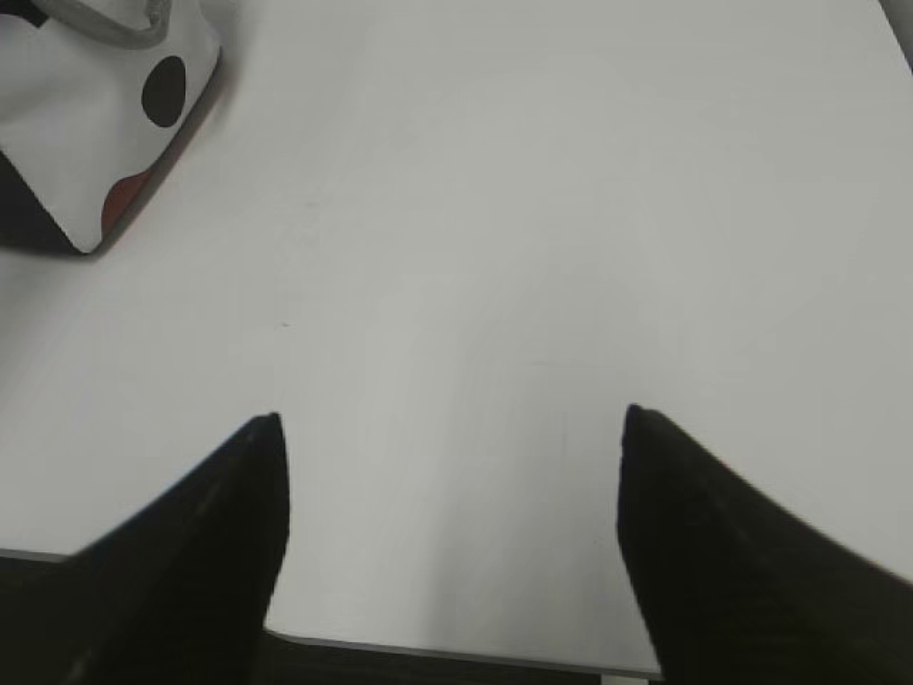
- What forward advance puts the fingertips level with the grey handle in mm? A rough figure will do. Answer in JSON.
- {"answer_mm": 331}
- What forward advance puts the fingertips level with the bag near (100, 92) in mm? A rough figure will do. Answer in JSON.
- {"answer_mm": 336}
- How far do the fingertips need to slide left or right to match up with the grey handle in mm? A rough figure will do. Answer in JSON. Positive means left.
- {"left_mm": 187}
